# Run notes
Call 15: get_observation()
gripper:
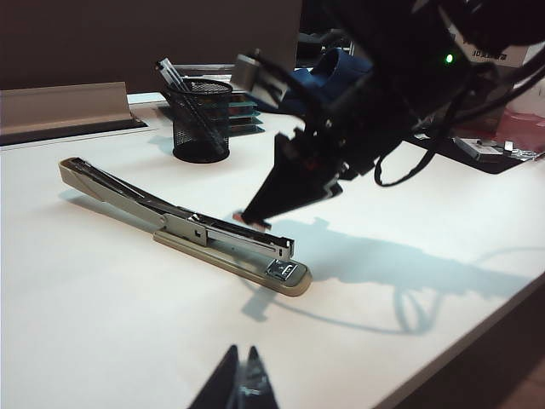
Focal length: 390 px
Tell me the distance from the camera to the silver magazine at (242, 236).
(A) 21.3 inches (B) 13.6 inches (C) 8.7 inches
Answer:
B
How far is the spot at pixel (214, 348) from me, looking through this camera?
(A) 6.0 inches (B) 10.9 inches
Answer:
B
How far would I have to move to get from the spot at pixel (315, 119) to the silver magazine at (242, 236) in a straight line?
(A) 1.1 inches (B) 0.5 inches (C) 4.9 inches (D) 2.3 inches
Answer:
C
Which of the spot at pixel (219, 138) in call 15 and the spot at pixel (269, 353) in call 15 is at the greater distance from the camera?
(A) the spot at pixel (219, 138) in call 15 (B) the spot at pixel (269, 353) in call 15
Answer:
A
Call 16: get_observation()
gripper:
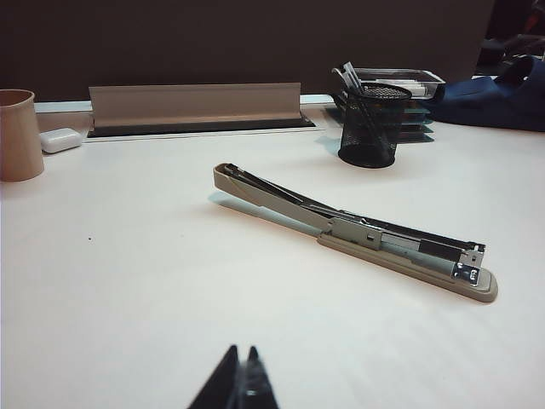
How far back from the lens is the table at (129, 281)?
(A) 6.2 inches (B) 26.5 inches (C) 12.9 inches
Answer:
C
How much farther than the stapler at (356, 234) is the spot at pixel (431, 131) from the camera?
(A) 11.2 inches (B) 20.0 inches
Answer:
A
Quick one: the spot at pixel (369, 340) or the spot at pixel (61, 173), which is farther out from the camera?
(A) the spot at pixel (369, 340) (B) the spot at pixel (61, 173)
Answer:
B
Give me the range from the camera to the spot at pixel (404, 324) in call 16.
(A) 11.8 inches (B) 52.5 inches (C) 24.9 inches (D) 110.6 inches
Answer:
A
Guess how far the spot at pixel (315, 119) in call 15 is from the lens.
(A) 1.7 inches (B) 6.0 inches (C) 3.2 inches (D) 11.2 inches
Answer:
D
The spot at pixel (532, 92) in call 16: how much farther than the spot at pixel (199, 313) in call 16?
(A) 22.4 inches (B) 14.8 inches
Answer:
B
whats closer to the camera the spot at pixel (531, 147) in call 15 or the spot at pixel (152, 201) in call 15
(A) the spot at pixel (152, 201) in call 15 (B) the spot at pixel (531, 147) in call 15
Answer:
A
